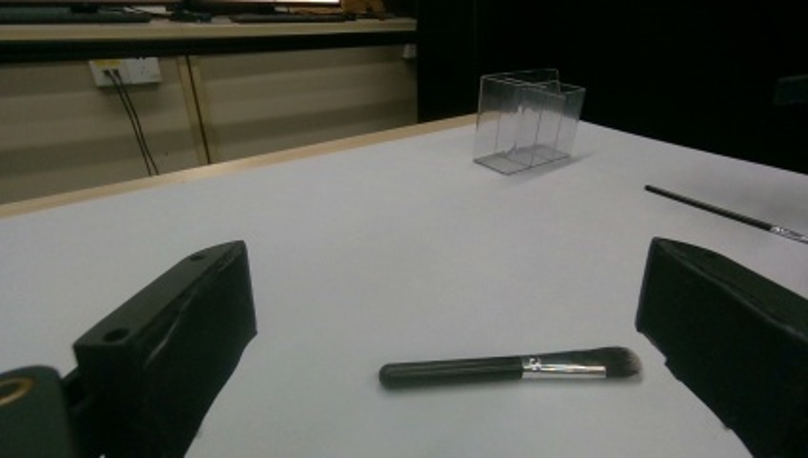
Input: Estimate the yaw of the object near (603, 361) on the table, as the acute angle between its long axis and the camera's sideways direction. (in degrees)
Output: 4
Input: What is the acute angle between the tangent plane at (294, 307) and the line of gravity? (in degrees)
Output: 90
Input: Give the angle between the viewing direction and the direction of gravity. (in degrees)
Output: 60
